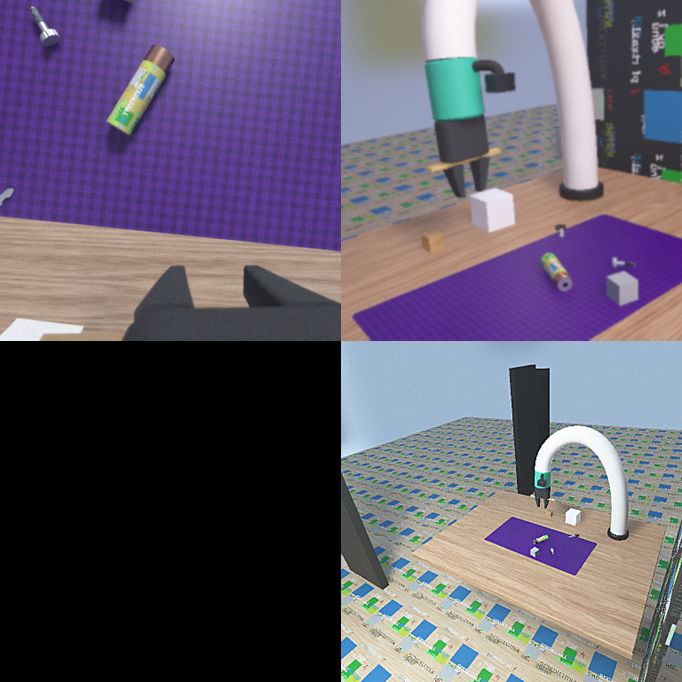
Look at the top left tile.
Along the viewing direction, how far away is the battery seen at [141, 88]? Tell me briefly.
Seen from the camera, the battery seen at [141, 88] lies at a depth of 22.2 cm.
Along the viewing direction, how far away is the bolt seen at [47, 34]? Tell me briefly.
Seen from the camera, the bolt seen at [47, 34] lies at a depth of 22.7 cm.
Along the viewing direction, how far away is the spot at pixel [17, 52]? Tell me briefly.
Seen from the camera, the spot at pixel [17, 52] lies at a depth of 24.1 cm.
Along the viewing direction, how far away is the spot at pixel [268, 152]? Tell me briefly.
Seen from the camera, the spot at pixel [268, 152] lies at a depth of 24.6 cm.
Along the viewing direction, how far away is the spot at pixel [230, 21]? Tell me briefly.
Seen from the camera, the spot at pixel [230, 21] lies at a depth of 24.5 cm.
